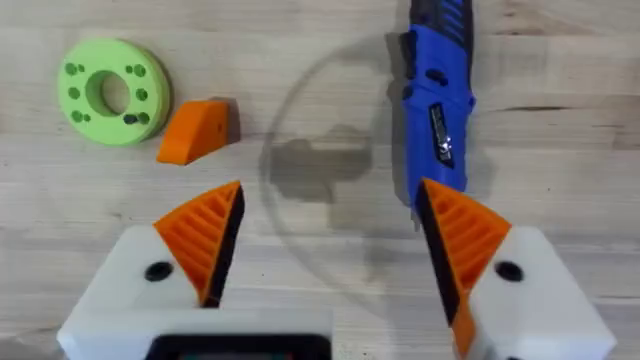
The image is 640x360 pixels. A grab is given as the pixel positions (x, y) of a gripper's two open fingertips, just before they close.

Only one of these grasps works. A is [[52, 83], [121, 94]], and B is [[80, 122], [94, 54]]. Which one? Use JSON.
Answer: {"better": "A", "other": "finger_hits_object"}

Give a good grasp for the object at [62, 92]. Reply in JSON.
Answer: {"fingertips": [[112, 27], [119, 89]]}

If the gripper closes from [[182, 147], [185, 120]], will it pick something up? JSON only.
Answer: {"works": false, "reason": "too_narrow"}

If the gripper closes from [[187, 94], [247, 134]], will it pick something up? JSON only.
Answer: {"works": false, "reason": "slips"}

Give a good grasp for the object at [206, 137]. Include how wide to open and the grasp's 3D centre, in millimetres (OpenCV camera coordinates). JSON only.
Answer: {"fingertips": [[150, 120], [232, 133]], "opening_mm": 61, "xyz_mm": [-97, -34, 267]}

